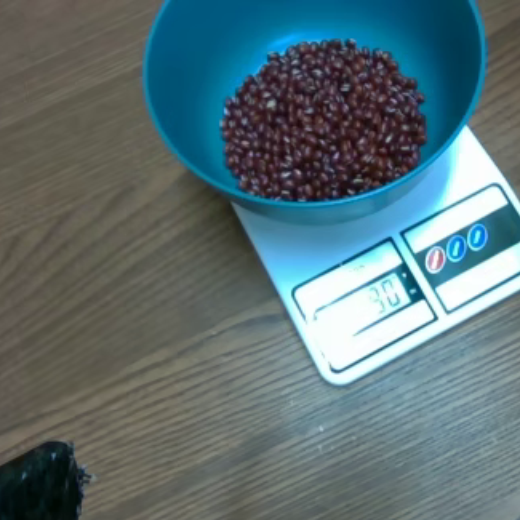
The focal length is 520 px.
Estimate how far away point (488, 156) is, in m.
0.342
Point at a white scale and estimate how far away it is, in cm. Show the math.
Position in the image: (383, 277)
Edge pixels: (282, 300), (506, 183)
Size in the image = √((506 - 282)² + (300 - 183)²) = 253 px
Physical size ≈ 15.1 cm
Depth = focal length × physical size / size in the image = 520 × 15.1 / 253 = 31.0 cm
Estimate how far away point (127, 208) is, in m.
0.350
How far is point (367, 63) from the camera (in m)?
0.314
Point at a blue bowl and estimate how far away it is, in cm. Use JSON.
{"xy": [215, 37], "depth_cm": 29.7}
